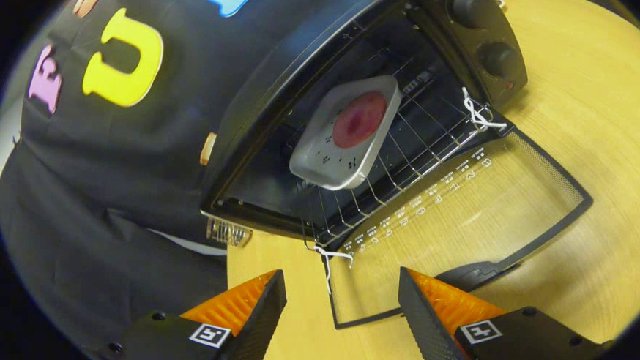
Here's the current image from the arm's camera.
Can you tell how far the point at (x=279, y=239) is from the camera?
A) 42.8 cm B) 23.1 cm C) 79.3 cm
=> A) 42.8 cm
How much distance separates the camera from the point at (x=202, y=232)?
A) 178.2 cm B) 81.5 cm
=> B) 81.5 cm
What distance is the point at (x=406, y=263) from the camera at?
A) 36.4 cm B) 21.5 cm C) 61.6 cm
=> B) 21.5 cm
